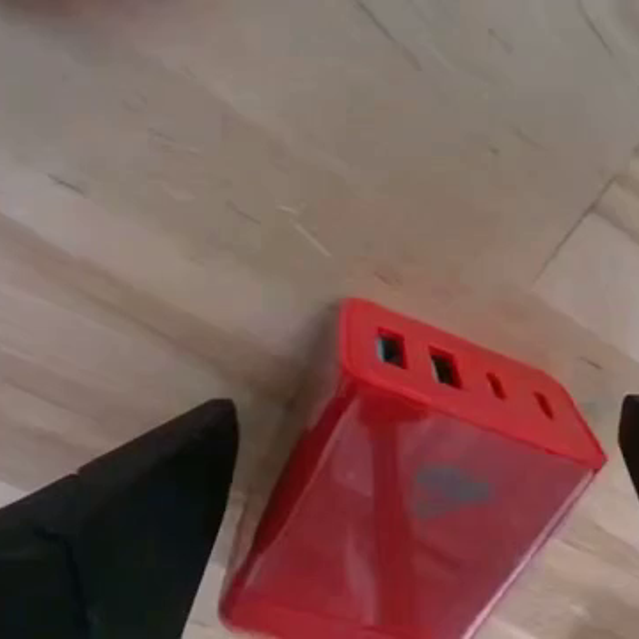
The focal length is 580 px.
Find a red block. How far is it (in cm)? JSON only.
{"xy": [421, 480], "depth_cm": 8.7}
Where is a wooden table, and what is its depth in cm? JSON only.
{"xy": [38, 215], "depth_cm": 9.5}
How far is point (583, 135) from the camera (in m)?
0.096
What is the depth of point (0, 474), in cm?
11.7
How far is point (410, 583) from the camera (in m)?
0.095
